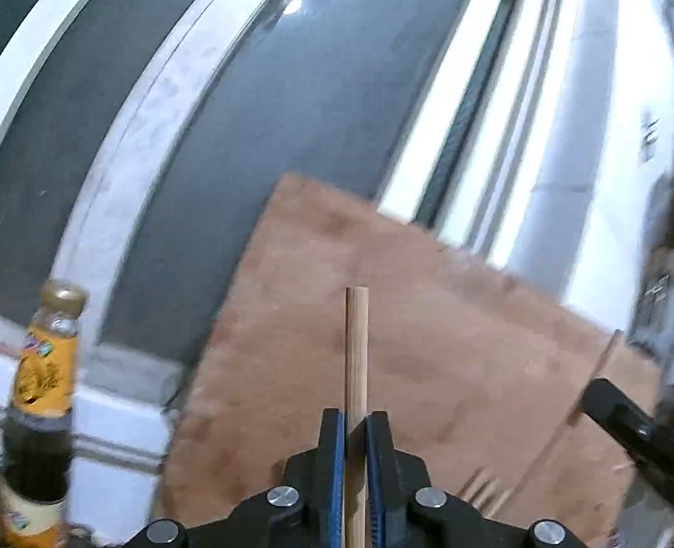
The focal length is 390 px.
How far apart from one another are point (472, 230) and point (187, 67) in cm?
38.7

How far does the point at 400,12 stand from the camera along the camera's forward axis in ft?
1.230

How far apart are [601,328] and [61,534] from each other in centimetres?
54.8

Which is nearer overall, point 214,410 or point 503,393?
point 214,410

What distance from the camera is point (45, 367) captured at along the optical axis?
177mm

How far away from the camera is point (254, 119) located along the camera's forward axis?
0.348m

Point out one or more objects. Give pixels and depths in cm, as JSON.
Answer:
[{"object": "wooden cutting board", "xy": [447, 355], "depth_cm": 32.1}, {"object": "sauce bottle", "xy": [43, 405], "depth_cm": 17.4}, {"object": "wooden chopstick", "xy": [355, 342], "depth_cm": 12.2}]

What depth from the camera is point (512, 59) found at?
1.660 feet

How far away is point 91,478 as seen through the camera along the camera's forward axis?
0.825 feet

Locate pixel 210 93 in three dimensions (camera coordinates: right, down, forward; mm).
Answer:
(-124, -180, 339)

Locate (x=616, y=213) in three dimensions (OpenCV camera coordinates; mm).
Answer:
(368, -93, 416)

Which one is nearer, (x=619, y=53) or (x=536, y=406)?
(x=536, y=406)

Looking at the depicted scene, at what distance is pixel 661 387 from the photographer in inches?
15.65

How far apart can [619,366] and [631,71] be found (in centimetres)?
47.0

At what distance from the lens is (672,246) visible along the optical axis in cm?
46.9

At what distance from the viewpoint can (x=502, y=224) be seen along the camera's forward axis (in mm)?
458

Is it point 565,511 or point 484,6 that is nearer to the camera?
point 565,511

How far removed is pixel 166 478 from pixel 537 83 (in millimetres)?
675
